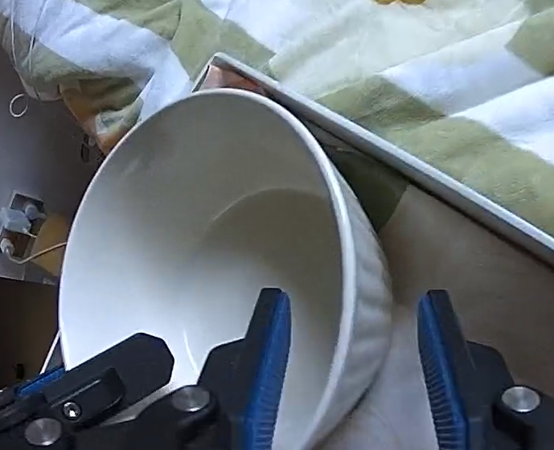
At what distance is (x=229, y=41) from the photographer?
47.3cm

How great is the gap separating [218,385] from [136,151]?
0.319 ft

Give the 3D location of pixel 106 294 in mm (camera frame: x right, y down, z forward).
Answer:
(-59, 25, 163)

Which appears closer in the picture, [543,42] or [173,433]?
[173,433]

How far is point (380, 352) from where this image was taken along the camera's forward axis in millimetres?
135

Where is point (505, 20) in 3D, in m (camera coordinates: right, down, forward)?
(0.164, -0.149, 0.310)

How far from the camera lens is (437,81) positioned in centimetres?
32.6

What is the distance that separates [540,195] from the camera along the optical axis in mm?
262

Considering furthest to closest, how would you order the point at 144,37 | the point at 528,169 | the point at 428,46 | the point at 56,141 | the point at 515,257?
the point at 56,141
the point at 144,37
the point at 428,46
the point at 528,169
the point at 515,257

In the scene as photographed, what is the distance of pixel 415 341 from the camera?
0.456ft

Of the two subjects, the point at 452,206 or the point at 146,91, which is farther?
the point at 146,91

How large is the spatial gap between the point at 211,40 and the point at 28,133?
666 millimetres

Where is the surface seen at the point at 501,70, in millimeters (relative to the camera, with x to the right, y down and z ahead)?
(152, -105, 300)

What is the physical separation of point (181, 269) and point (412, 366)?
0.090 m

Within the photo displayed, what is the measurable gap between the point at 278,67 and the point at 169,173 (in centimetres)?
29.5

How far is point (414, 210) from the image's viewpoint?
14.2 centimetres

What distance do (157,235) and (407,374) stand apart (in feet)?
0.320

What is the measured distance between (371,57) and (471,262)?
0.911 feet

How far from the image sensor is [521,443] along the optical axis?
0.068 meters

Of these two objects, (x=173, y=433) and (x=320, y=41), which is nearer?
(x=173, y=433)

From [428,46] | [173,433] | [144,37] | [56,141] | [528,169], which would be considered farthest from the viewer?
[56,141]

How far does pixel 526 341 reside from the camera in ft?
0.384

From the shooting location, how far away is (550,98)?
0.275 metres
